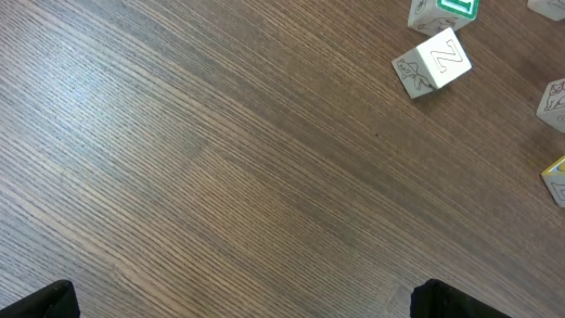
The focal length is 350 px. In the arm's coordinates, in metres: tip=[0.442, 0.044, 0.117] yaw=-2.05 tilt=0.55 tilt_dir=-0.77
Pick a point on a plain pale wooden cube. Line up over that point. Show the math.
Plain pale wooden cube: at (435, 63)
Going straight down, the gripper lands at: (214, 240)
Error right in the image ~ 0.136 m
Error up in the image ~ 0.115 m
Image right, in the arm's axes = (cos(yaw), sin(yaw)) = (cos(-2.05), sin(-2.05)) = (-0.461, -0.887)
Image up, in the arm's axes = (-sin(yaw), cos(yaw)) = (0.887, -0.461)
Move = error right * image right + error up * image up = 0.136 * (-0.461, -0.887) + 0.115 * (0.887, -0.461) = (0.039, -0.174) m
Goal = tip + move = (0.442, 0.044) + (0.039, -0.174) = (0.481, -0.130) m
Distance to move = sqrt(0.039**2 + (-0.174)**2) = 0.178 m
Lined up already (within 0.02 m)? 0.178 >= 0.02, so no
